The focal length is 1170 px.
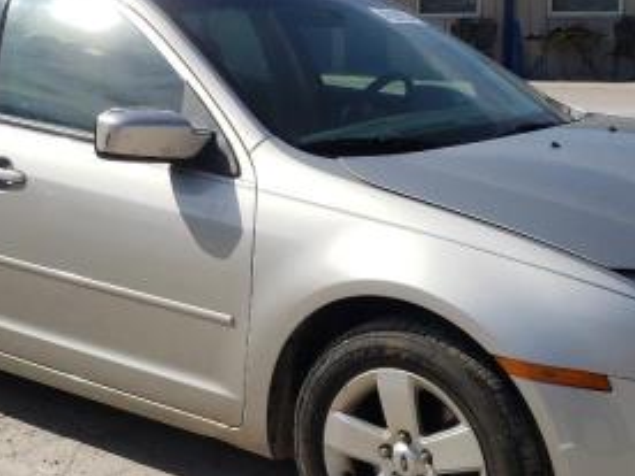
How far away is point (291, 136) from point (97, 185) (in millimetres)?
634

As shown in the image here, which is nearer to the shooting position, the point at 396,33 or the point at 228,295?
the point at 228,295

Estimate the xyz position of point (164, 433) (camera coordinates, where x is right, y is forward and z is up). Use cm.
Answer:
(-54, 418, -70)

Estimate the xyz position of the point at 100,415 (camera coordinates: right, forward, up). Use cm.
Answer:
(-80, 434, -65)

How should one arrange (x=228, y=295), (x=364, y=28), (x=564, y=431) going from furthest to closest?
(x=364, y=28)
(x=228, y=295)
(x=564, y=431)

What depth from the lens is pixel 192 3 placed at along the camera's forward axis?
12.3 ft

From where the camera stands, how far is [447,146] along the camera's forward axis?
11.4 feet

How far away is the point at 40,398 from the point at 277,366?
161 centimetres

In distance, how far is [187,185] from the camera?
3.36 meters

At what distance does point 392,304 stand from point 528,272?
0.41 m

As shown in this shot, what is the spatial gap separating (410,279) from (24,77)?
67.0 inches

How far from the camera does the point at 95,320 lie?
3623 millimetres

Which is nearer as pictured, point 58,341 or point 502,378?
point 502,378

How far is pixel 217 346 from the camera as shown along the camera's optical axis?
3323 mm

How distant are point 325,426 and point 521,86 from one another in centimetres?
182

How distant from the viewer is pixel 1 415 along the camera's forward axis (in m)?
4.33

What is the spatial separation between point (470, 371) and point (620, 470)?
1.35ft

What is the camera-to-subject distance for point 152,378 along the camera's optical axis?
351 centimetres

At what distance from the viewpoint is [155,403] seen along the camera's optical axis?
11.7 feet

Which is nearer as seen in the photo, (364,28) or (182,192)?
(182,192)

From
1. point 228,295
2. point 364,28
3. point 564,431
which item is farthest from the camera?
point 364,28

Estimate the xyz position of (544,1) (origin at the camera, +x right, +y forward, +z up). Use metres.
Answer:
(3.87, 19.89, 4.04)

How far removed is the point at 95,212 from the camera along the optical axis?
11.6ft
